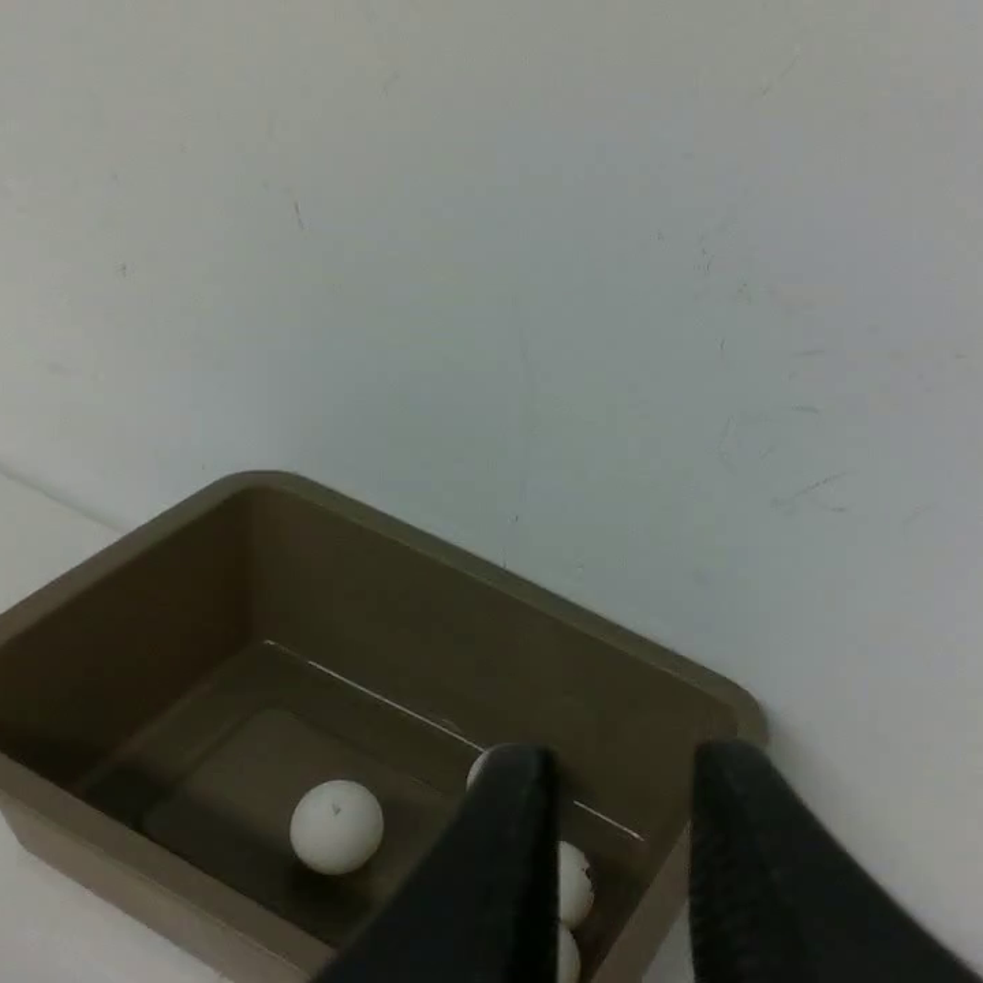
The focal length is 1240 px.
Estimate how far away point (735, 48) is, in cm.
45.1
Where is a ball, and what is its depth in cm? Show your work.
Position in the image: (335, 821)
Edge pixels: (302, 862), (370, 793)
Size in pixels = √((370 − 302)² + (862 − 793)²) = 97 px
Physical size ≈ 4.2 cm
Distance = focal length × physical size ÷ size in pixels = 1240 × 4.2 ÷ 97 = 53.7 cm
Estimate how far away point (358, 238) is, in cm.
56.6
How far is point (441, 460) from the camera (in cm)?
60.8
